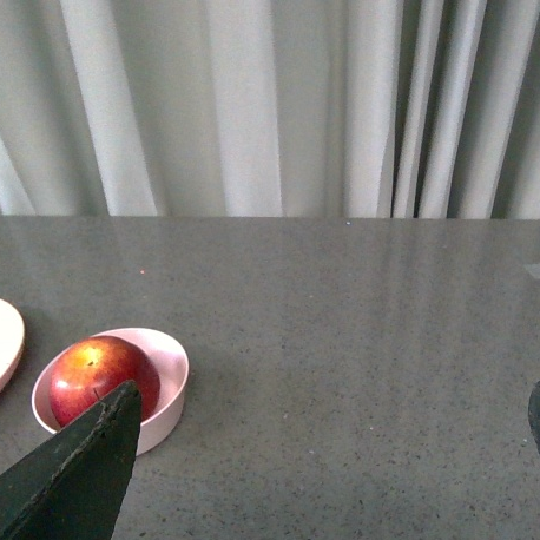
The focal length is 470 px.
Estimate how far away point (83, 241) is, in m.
0.654
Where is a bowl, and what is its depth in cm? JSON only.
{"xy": [169, 356], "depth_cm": 40.9}
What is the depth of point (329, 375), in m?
0.434
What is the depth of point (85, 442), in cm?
7.8
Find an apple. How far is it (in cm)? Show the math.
Pixel: (98, 362)
Edges: (51, 383), (158, 375)
Size in pixels = √((158 - 51)² + (383 - 375)²) = 107 px
Actual size ≈ 7.5 cm
Depth = focal length × actual size / size in pixels = 470 × 7.5 / 107 = 32.9 cm
